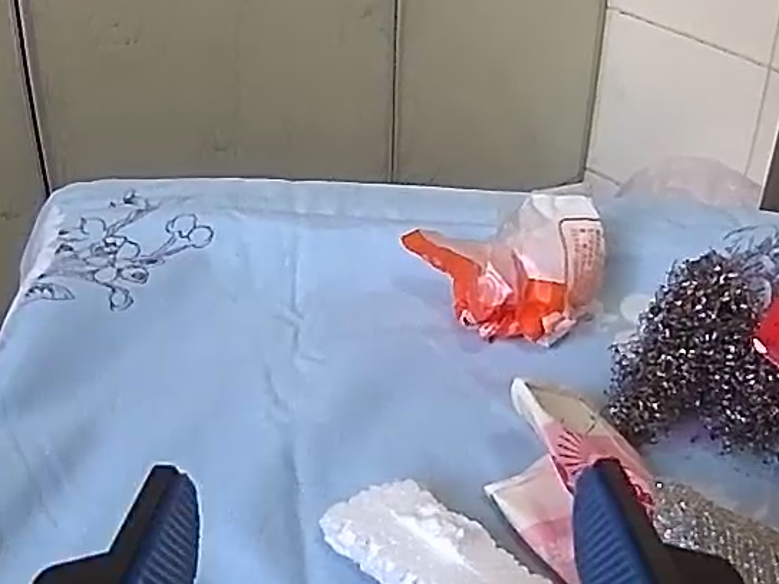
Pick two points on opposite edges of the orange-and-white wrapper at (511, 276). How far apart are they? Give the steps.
Physical size ≈ 5.9 cm
Endpoints: (452, 294), (605, 249)
Size in the image = sqrt((605 - 452)^2 + (294 - 249)^2) = 159 px
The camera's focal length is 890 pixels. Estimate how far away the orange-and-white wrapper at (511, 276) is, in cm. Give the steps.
Depth = focal length * physical size / size in the image = 890 * 5.9 / 159 = 33.0 cm
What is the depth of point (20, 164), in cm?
69.4
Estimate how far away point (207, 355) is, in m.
0.318
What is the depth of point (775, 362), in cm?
25.9
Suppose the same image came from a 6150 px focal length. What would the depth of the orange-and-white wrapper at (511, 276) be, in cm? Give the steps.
Depth = focal length * physical size / size in the image = 6150 * 5.9 / 159 = 228.2 cm
